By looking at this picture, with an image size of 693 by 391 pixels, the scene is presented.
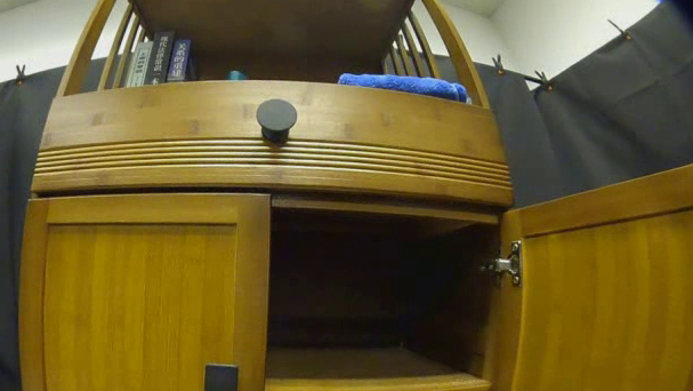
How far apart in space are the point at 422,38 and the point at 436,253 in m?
0.460

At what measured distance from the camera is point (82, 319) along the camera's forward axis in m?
0.279

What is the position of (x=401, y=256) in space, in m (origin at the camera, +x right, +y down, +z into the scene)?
(0.118, 0.139, 0.758)

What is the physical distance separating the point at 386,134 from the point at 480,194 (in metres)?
0.131

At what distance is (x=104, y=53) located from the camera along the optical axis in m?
0.996

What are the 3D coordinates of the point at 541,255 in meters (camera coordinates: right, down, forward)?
(0.207, 0.054, 0.340)

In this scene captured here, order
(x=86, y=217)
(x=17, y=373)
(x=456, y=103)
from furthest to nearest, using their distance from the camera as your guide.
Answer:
(x=17, y=373) → (x=456, y=103) → (x=86, y=217)

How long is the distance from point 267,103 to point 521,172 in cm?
93.2

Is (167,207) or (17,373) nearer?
(167,207)

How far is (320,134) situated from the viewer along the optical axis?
40.2cm

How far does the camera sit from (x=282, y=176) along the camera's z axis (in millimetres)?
375

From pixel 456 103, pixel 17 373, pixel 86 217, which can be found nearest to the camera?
pixel 86 217

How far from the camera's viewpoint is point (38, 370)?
0.792 feet

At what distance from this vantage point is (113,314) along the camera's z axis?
0.290 meters

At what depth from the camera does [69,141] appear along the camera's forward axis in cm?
34.0

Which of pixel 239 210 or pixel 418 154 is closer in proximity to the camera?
pixel 239 210

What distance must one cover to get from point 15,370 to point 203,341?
0.988m

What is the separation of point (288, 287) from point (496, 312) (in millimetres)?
427

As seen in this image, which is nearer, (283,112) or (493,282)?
(283,112)

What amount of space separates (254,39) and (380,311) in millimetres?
755

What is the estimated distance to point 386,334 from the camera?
70.5 centimetres

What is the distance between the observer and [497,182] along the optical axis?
1.394 feet

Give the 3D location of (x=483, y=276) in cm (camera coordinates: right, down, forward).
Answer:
(18.6, 10.6, 45.2)
